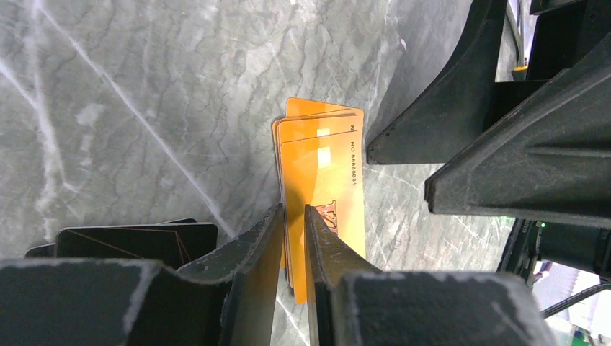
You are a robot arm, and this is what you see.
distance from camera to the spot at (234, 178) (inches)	5.4
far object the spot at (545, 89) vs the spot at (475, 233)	spot at (475, 233)
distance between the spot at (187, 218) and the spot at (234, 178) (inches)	1.0
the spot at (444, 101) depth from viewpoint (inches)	7.2
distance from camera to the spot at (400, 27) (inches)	7.6
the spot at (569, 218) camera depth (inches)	4.1
